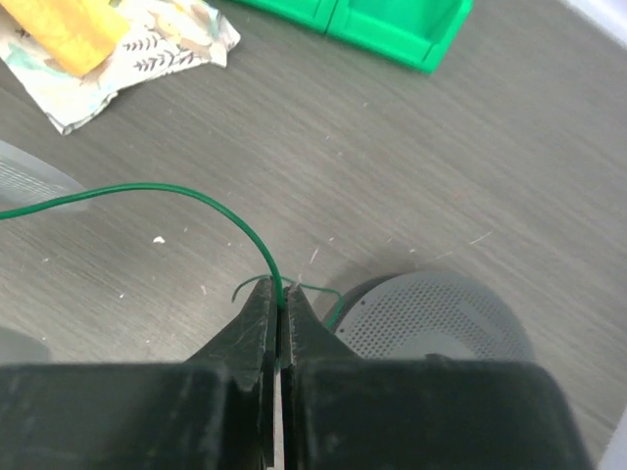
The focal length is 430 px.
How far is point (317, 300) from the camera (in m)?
0.428
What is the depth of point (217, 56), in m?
0.433
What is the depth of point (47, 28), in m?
0.355
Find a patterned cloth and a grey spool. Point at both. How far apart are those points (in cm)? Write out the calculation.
Patterned cloth: at (182, 36), depth ≈ 43.1 cm
Grey spool: at (427, 313), depth ≈ 37.3 cm
Difference across the image ≈ 35.8 cm
Depth difference = 43.1 - 37.3 = 5.8 cm
Total distance = √(difference across the image² + depth difference²) = √(35.8² + 5.8²) = 36.3 cm
